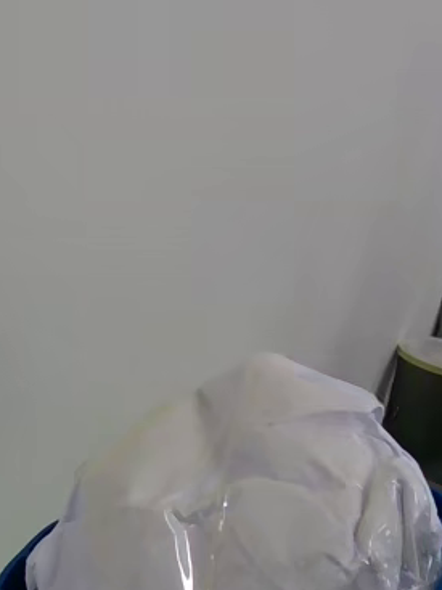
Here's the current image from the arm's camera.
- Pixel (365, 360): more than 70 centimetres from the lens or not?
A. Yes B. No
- A
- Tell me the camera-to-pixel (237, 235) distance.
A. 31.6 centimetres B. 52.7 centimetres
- B
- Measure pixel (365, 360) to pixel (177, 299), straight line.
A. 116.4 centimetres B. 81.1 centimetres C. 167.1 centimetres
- B
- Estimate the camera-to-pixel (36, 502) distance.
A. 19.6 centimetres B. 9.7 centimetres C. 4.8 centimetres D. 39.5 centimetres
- D
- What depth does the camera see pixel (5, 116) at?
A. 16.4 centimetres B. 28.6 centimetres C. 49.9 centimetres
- B
